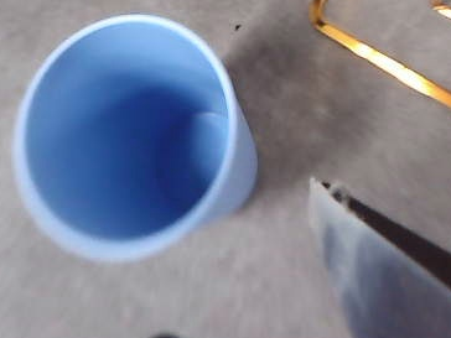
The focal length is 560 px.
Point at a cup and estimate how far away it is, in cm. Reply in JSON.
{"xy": [134, 151], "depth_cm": 27.7}
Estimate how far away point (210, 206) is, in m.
0.18
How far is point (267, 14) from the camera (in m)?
0.30
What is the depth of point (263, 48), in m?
0.30
